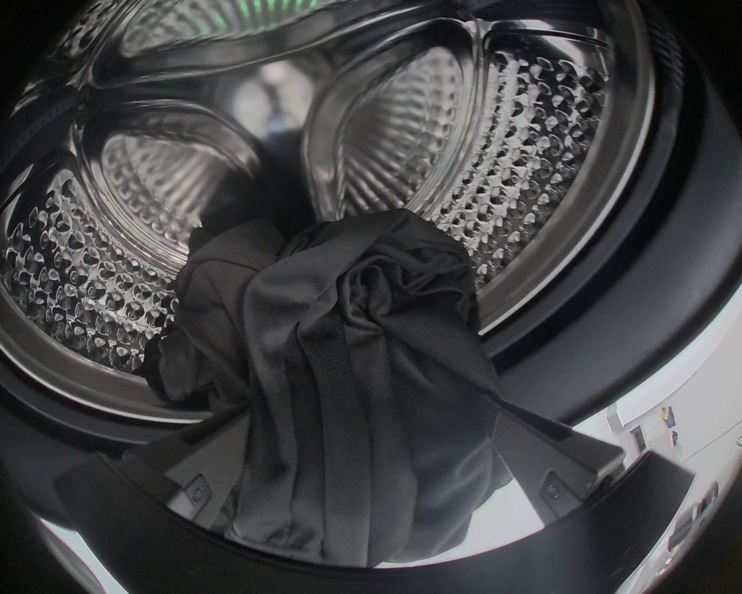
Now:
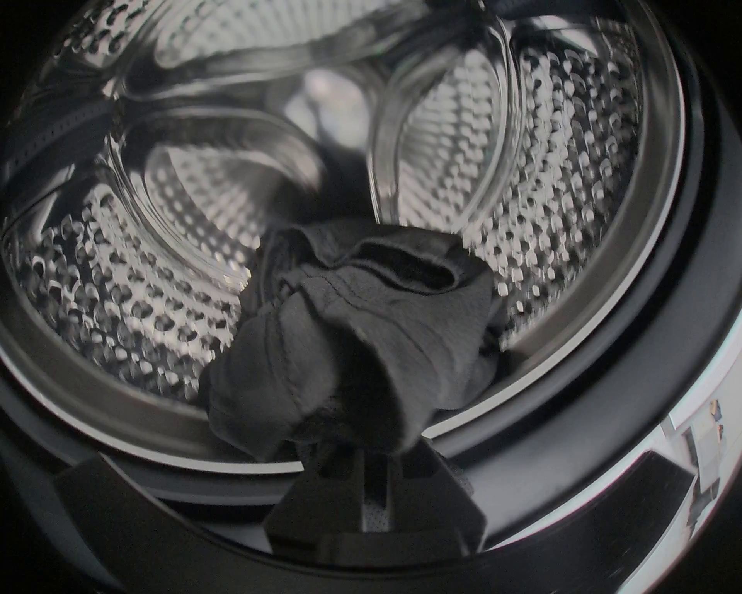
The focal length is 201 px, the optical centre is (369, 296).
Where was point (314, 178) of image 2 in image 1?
[250, 167]
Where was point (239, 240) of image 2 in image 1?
[187, 219]
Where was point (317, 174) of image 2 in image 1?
[252, 164]
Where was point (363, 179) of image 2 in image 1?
[301, 168]
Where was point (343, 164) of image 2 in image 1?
[281, 153]
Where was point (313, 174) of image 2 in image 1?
[249, 164]
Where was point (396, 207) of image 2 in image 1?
[335, 196]
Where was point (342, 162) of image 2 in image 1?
[280, 151]
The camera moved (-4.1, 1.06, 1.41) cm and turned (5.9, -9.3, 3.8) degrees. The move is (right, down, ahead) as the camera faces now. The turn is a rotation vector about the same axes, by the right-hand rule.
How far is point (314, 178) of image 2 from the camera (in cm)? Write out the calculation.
In image 1: (250, 167)
Lens distortion: too large to triangulate
Estimated depth ≈ 17.9 cm
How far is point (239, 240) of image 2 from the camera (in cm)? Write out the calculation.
In image 1: (187, 219)
Lens distortion: too large to triangulate
Estimated depth ≈ 22.4 cm
